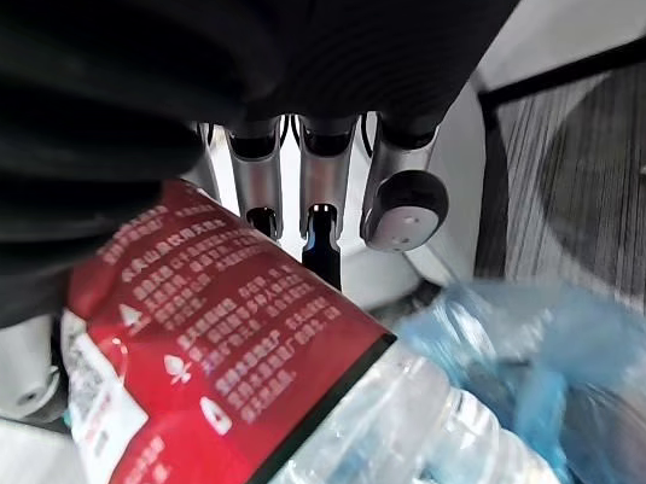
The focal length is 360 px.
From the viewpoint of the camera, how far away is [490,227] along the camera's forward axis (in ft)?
2.358

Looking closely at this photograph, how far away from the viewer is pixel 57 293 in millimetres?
64

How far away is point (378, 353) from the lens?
68 millimetres

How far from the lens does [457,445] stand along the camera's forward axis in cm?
6.5

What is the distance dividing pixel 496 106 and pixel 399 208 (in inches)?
37.55

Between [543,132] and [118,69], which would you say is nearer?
[118,69]

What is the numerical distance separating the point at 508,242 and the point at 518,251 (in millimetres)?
28

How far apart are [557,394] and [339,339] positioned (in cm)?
5.0

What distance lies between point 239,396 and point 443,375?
0.040 metres

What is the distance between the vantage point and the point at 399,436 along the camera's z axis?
62 millimetres

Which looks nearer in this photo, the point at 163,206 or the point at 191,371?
the point at 191,371

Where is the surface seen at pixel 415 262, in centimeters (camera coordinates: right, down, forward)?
(12.6, 2.9, 50.7)

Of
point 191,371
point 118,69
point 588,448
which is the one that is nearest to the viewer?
point 118,69

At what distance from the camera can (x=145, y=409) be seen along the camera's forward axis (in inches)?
2.37

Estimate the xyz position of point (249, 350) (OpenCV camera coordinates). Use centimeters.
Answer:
(-1.3, 2.0, 6.4)

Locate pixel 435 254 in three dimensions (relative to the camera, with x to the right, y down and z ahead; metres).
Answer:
(0.147, 0.017, 0.494)

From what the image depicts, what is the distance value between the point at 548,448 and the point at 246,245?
79 mm

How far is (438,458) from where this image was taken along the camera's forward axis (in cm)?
6.3

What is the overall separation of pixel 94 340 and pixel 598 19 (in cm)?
93.8

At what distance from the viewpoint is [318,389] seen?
6.1 centimetres

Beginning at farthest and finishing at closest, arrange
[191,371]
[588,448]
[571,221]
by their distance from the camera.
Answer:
[571,221] → [588,448] → [191,371]

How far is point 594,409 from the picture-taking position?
0.085 meters
